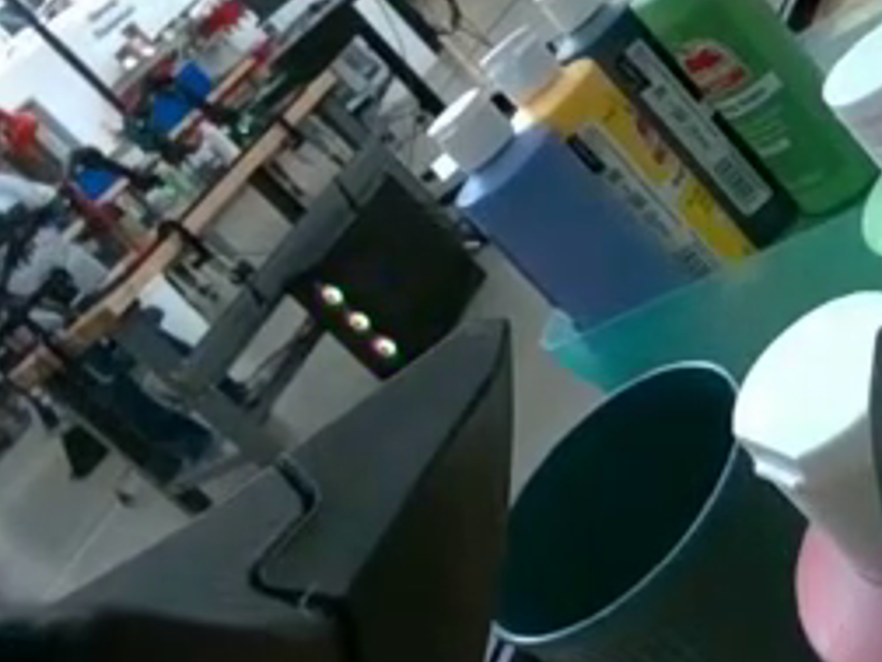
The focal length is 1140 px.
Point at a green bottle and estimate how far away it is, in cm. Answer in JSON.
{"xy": [698, 5], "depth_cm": 49.8}
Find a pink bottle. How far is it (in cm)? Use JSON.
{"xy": [799, 408], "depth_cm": 13.2}
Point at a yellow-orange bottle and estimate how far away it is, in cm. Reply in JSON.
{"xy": [568, 96], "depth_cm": 47.9}
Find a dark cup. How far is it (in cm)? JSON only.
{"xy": [698, 534], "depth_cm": 23.2}
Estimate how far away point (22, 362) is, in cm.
297.6
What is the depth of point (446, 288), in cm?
353.3
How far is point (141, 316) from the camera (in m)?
2.91
